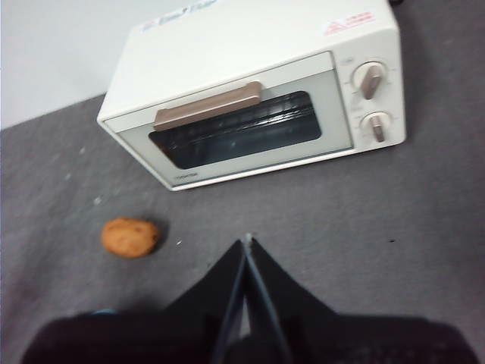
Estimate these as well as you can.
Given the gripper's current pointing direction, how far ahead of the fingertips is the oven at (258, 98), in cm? 25.3 centimeters
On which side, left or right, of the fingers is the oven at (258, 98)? right
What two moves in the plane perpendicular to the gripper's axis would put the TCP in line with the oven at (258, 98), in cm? right: 1.1 centimeters, then up: 2.3 centimeters
